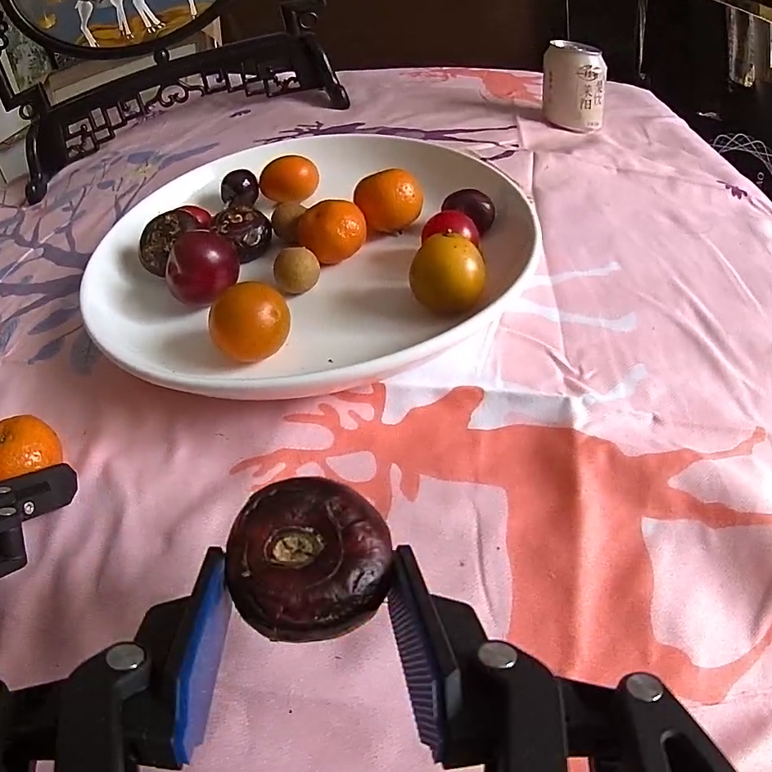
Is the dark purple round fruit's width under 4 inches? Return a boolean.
True
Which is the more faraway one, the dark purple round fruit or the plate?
The plate.
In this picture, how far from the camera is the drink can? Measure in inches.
13.4 inches.
